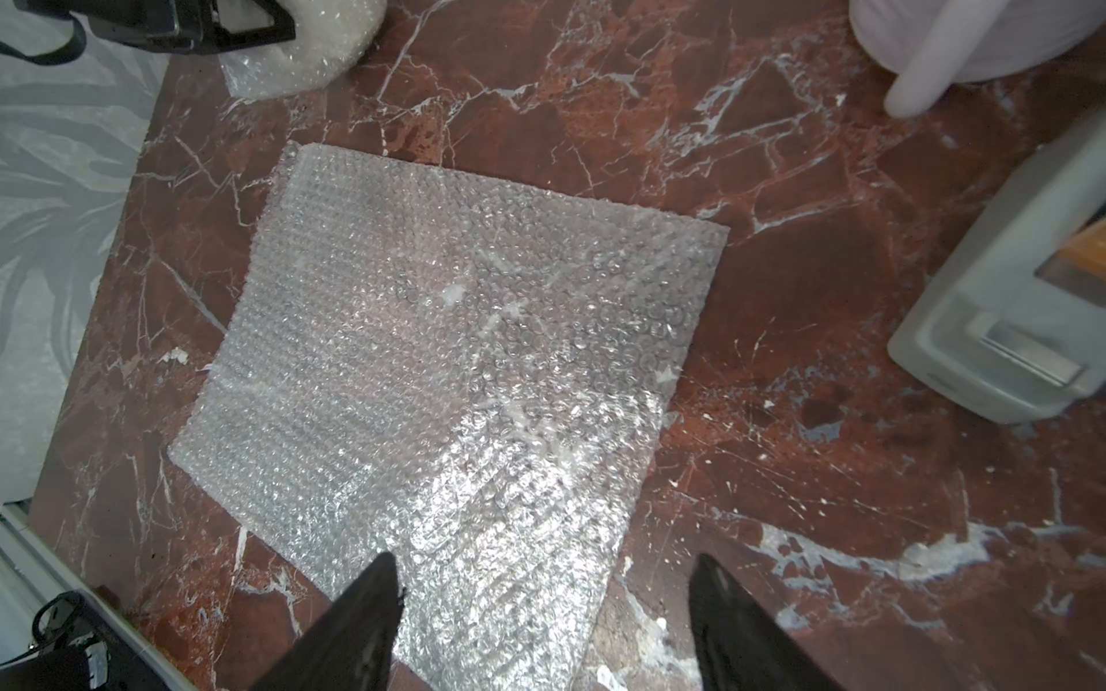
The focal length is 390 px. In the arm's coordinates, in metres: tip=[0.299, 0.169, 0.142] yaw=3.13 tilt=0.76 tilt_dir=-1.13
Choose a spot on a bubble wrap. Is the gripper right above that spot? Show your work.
Bubble wrap: pixel (443, 375)
Going straight down, the gripper lands at: (635, 496)
Gap right in the image: about -0.131 m
Gap up in the image: about 0.068 m
Image right, in the arm's axes = (cos(yaw), sin(yaw)) = (cos(3.13), sin(3.13)) = (-1.000, 0.012)
Image up, in the arm's axes = (-sin(yaw), cos(yaw)) = (-0.012, -1.000)
Move = gap right * image right + gap up * image up = -0.131 * (-1.000, 0.012) + 0.068 * (-0.012, -1.000) = (0.130, -0.070) m
Goal = tip + move = (0.299, 0.169) + (0.130, -0.070) = (0.429, 0.099) m
Length of the move = sqrt(0.130^2 + (-0.070)^2) = 0.148 m
Lined up (within 0.02 m)? 0.148 >= 0.02, so no
